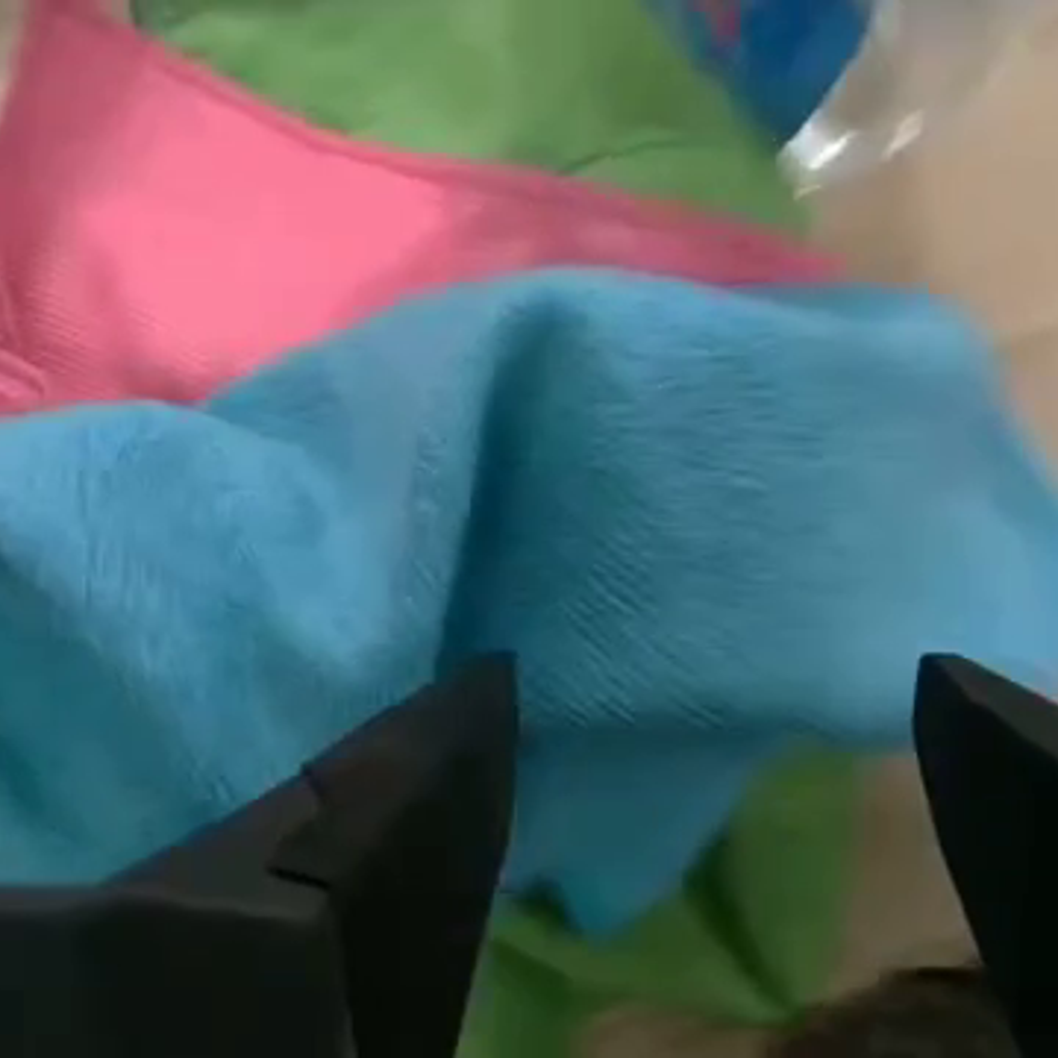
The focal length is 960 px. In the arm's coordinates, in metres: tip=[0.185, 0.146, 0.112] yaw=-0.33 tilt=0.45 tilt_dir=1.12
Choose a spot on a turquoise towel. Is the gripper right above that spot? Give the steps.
Turquoise towel: pixel (665, 483)
Spot straight below the gripper: (702, 688)
Gap right in the picture ~ -0.005 m
Gap up in the picture ~ 0.029 m
Picture right, in the arm's axes = (cos(yaw), sin(yaw)) = (cos(-0.33), sin(-0.33)) = (0.946, -0.324)
Picture up, in the arm's axes = (-sin(yaw), cos(yaw)) = (0.324, 0.946)
Move = gap right * picture right + gap up * picture up = -0.005 * (0.946, -0.324) + 0.029 * (0.324, 0.946) = (0.005, 0.029) m
Goal = tip + move = (0.185, 0.146) + (0.005, 0.029) = (0.190, 0.175) m
Distance to move = sqrt(0.005**2 + 0.029**2) = 0.029 m
Lined up (within 0.02 m)? 0.029 >= 0.02, so no
